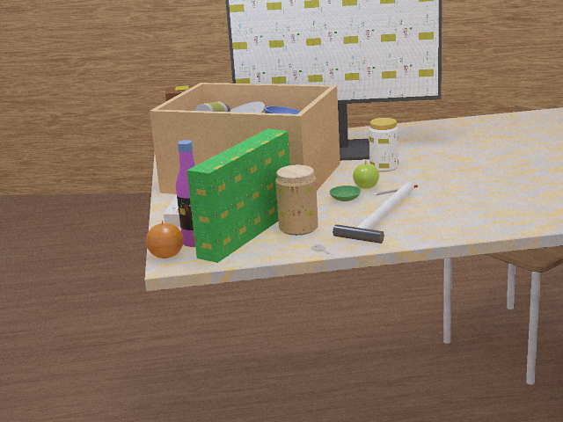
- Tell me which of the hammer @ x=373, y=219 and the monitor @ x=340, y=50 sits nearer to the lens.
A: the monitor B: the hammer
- B
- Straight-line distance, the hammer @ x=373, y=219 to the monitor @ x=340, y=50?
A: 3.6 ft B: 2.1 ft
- B
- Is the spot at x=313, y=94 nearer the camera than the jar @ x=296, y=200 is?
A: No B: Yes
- A
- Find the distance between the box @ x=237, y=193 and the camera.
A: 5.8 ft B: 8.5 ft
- A
